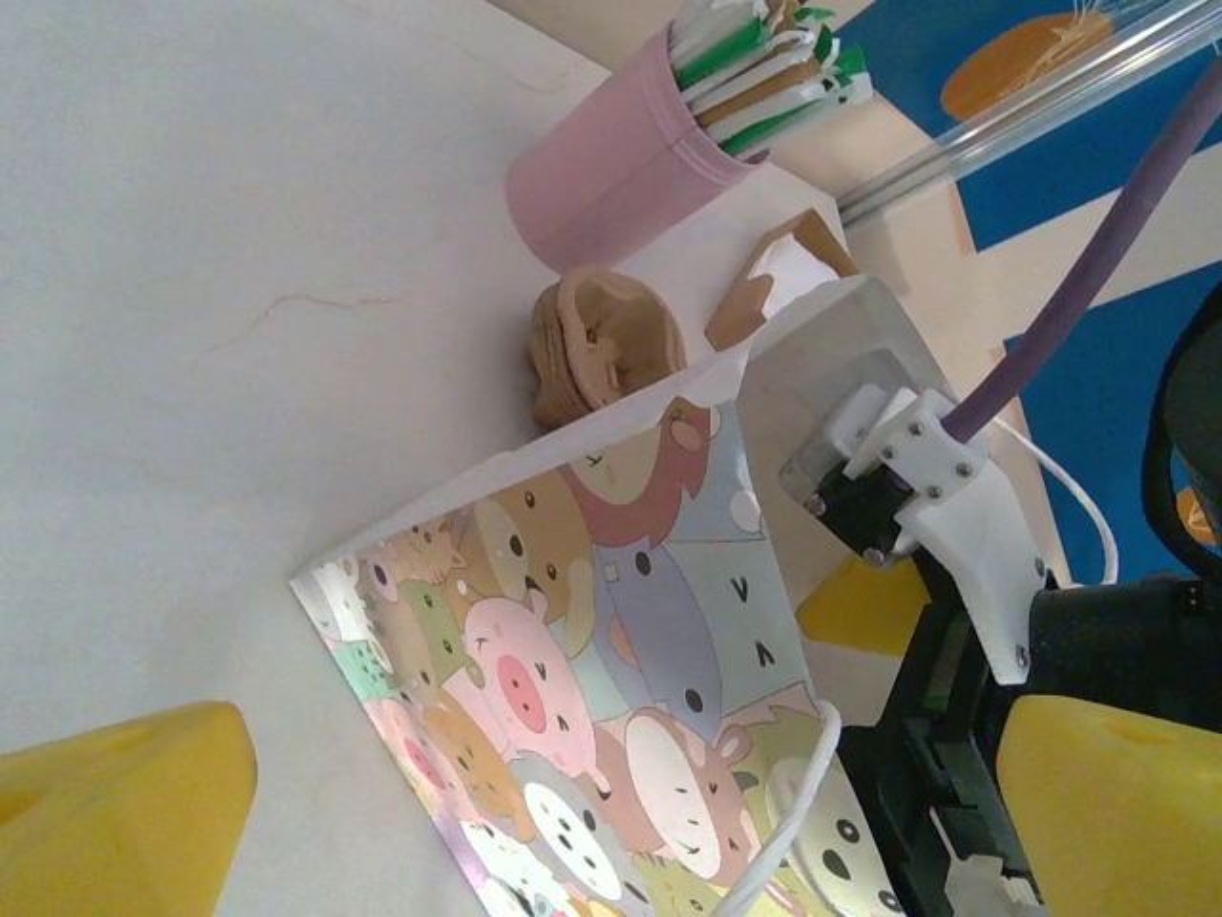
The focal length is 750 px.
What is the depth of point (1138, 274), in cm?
74.9
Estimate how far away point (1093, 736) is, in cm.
7.7
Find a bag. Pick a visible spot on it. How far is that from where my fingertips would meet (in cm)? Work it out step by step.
Where the fingertips would meet: at (624, 737), depth ≈ 9.4 cm
Bag: at (566, 640), depth ≈ 21.3 cm
Forward = object depth - fingertip depth = 21.3 - 9.4 = 11.9 cm
Right of the fingertips ≈ -1.5 cm
Down from the fingertips ≈ 1.7 cm
Total distance = √(forward² + right² + down²) = √(11.9² + (-1.5)² + 1.7²) = 12.1 cm
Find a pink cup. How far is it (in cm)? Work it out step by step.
Location: (631, 163)
Edges: (574, 109), (665, 229)
Size in pixels = √((665 - 574)² + (229 - 109)²) = 151 px
Physical size ≈ 9.7 cm
Depth = focal length · physical size / size in pixels = 750 · 9.7 / 151 = 48.2 cm
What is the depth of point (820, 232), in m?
0.761
